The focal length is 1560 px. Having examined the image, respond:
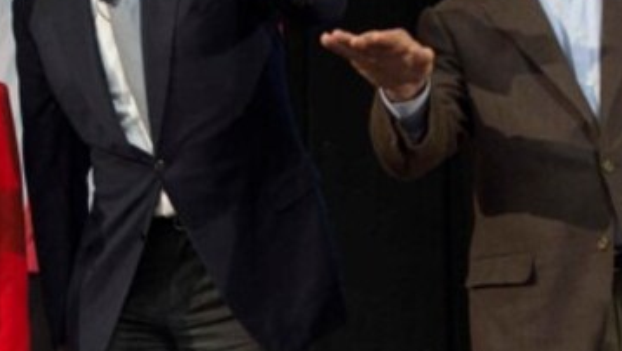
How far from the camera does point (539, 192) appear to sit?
2.17 m

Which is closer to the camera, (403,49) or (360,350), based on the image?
(403,49)

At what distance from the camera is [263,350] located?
7.16 ft

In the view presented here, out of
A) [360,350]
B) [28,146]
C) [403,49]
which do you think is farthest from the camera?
[360,350]

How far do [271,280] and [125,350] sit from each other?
23cm

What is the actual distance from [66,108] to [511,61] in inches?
26.0

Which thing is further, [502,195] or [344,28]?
[344,28]

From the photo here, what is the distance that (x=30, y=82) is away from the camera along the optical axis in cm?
242

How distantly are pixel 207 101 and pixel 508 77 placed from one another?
426 millimetres

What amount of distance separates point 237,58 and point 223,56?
21 mm

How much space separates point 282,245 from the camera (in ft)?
7.36

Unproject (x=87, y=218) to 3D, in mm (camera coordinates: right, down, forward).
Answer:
(-342, 66, 2371)

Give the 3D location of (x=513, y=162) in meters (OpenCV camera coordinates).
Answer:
(0.28, -0.02, 2.19)

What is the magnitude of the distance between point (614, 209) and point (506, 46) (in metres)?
0.28

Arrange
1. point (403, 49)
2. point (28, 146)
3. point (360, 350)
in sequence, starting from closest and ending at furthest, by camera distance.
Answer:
point (403, 49) → point (28, 146) → point (360, 350)

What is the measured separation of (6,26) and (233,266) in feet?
7.09

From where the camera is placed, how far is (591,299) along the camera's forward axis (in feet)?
6.89

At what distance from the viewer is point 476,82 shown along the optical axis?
2.24 metres

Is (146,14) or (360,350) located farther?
(360,350)

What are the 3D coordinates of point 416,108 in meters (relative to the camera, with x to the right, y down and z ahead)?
(0.14, -0.09, 2.12)

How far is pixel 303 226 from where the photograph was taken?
2256 millimetres

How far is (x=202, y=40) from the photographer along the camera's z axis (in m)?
2.24

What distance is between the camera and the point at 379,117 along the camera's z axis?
2.16m
